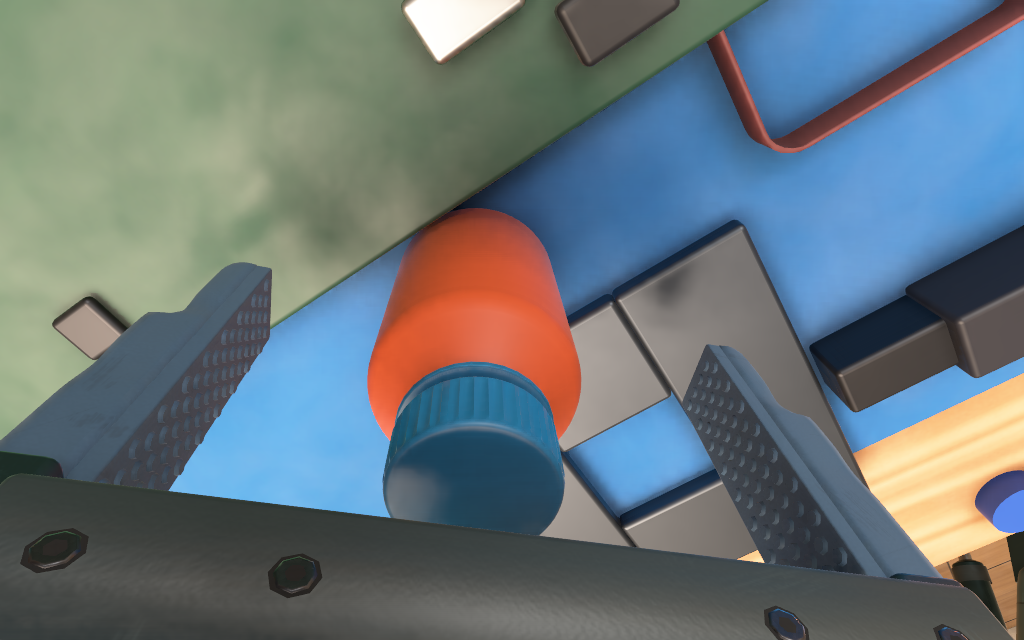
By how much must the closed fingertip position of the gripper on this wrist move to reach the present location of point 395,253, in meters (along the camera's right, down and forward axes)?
(-0.031, -0.026, 0.030)

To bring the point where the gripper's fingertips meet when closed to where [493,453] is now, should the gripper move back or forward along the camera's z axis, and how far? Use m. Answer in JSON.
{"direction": "back", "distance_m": 0.055}

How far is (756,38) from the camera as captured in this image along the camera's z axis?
16.0 cm

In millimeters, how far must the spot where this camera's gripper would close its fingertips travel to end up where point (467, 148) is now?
52

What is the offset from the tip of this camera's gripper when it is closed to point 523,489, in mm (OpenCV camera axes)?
(7, 24, -51)

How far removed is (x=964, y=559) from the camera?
0.728m

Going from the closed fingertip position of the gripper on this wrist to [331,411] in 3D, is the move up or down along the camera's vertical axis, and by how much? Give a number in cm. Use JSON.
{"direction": "down", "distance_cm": 2.7}

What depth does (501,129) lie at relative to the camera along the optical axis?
15.5 centimetres

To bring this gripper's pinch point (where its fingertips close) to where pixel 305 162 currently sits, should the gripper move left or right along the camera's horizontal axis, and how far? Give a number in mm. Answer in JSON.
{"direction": "left", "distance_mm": 50}

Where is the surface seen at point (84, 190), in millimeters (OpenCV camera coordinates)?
(-114, -34, 156)

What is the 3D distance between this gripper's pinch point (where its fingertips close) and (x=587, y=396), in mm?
61

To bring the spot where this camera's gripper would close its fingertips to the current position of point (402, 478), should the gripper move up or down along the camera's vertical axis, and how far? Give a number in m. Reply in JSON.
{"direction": "down", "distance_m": 0.022}

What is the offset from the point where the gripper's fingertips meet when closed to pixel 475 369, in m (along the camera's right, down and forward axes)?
(-0.002, 0.004, -0.042)

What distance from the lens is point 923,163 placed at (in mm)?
178

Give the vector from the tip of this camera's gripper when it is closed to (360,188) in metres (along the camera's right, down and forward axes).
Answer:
(-0.036, -0.041, 0.007)

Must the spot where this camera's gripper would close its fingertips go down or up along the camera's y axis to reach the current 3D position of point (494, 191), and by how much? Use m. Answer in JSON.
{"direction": "up", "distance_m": 0.044}

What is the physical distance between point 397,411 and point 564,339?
0.123 ft

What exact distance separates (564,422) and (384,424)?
39 millimetres

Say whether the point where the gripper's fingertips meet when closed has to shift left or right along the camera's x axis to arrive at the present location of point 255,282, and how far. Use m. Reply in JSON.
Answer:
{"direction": "left", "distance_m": 0.053}

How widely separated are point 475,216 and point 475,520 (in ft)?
0.294
